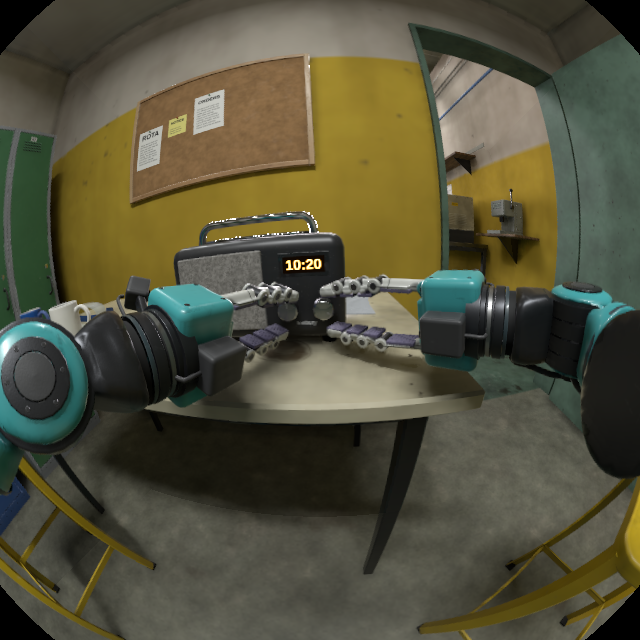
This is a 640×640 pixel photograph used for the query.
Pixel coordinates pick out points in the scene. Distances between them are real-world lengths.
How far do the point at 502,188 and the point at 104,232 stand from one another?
3120 millimetres

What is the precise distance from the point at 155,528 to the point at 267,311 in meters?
0.992

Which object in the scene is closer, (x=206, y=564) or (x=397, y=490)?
(x=397, y=490)

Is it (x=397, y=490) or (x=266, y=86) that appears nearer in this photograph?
(x=397, y=490)

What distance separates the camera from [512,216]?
1535 millimetres

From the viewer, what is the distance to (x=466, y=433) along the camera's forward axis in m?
1.018

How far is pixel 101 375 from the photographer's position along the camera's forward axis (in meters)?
0.090

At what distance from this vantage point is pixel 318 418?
0.224 metres

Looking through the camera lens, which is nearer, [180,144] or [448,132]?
[180,144]

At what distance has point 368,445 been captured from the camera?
1052mm

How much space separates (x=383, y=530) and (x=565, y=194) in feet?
5.958

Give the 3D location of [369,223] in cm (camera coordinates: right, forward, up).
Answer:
(19.1, 90.7, 37.3)

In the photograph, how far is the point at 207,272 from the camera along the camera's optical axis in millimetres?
323

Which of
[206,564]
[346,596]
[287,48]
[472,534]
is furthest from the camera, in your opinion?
[287,48]

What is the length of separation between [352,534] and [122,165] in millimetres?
1895

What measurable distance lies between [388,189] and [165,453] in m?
1.570

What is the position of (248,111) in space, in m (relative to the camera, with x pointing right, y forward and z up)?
(-0.296, 0.755, 0.863)

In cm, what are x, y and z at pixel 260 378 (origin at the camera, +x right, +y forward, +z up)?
(-6.7, 27.2, -6.6)

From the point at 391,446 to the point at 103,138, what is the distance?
2.251 metres

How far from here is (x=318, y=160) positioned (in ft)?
2.744

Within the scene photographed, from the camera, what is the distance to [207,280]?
327 millimetres

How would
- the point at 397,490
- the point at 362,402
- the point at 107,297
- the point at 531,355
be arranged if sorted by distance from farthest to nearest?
the point at 107,297 > the point at 397,490 > the point at 362,402 > the point at 531,355

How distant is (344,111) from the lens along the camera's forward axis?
0.761 meters
